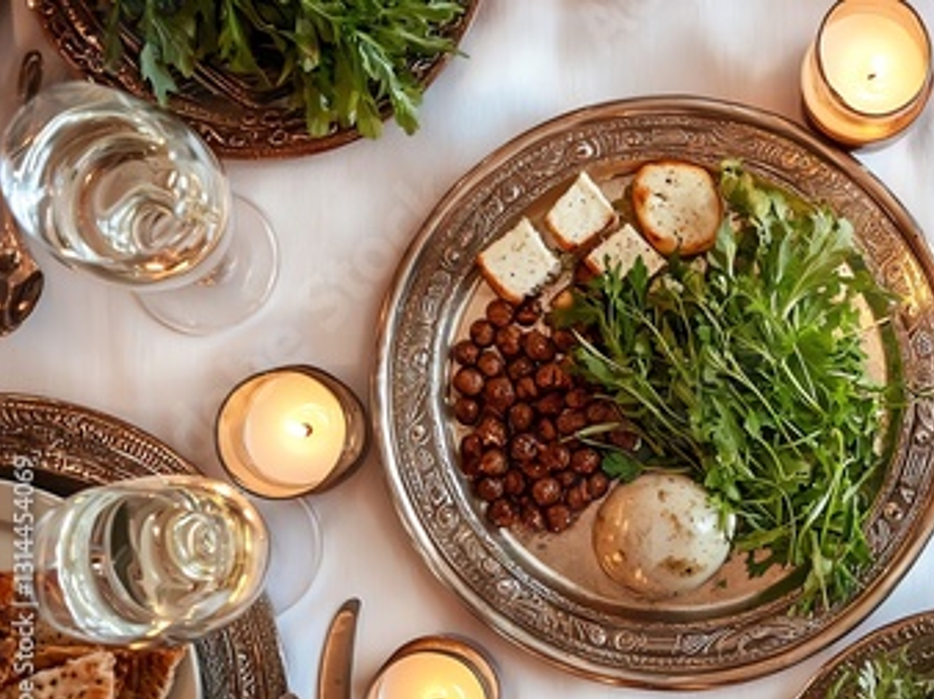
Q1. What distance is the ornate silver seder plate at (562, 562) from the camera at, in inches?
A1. 37.9 in

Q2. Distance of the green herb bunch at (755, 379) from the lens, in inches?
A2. 37.0 in

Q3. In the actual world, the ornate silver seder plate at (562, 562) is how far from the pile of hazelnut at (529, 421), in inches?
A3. 2.8 in

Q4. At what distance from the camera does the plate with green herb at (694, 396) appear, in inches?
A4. 36.6 in

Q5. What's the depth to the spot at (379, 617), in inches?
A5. 37.9 in

